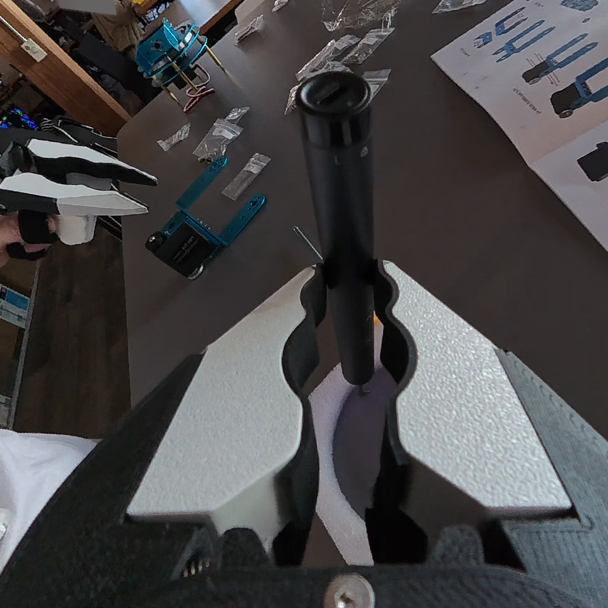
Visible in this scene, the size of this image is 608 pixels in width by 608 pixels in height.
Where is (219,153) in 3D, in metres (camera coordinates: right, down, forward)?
(-0.102, -0.189, 0.552)

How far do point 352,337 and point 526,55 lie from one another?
298 millimetres

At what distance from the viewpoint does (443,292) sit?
0.838ft

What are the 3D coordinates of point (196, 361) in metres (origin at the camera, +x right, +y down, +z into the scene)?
(-0.022, 0.012, 0.096)

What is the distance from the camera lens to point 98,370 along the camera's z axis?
8.705 feet

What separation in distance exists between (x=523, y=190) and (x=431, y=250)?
0.228ft

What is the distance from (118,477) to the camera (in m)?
0.073

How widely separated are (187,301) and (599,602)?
399 mm

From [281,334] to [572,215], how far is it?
0.214m

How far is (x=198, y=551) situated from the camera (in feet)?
0.207

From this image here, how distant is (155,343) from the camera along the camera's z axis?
411mm

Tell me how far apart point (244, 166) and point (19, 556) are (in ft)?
1.583

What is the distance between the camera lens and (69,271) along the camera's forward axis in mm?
3788

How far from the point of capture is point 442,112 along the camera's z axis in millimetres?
348

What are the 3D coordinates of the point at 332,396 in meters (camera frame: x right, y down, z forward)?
(0.018, 0.054, 0.251)

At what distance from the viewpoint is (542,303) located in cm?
21.5

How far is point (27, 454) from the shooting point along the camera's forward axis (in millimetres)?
343
